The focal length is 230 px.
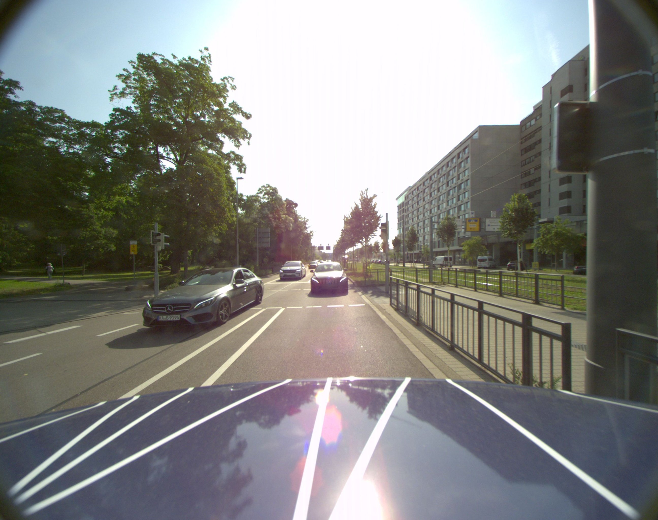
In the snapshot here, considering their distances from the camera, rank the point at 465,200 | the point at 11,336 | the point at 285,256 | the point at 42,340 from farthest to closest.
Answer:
the point at 465,200
the point at 285,256
the point at 11,336
the point at 42,340

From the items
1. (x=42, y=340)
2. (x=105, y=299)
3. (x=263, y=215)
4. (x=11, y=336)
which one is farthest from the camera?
(x=263, y=215)

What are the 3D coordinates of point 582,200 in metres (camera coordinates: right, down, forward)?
(46.63, -11.42, 42.66)

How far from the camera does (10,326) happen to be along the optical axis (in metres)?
6.77

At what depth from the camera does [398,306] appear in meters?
6.41

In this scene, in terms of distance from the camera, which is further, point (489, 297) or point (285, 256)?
point (285, 256)

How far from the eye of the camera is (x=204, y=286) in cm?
759

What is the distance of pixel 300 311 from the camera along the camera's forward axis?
766 cm

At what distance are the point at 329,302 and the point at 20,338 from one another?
849cm

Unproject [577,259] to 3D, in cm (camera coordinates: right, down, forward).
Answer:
(4240, -51, 3970)

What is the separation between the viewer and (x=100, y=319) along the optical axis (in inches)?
300

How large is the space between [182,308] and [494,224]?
125ft

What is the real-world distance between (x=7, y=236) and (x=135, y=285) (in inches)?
374

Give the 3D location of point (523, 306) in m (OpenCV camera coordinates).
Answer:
(6.17, 1.40, 7.38)

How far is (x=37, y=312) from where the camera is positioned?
28.2ft

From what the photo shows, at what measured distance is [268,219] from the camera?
28.7 metres

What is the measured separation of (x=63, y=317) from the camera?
25.8ft

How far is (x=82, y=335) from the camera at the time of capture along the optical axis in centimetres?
588

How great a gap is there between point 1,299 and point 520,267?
33.2 meters

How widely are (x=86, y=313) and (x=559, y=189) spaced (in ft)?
41.9

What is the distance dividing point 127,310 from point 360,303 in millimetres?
8834

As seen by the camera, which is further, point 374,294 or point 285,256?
point 285,256

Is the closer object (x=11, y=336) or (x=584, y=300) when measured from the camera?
(x=11, y=336)
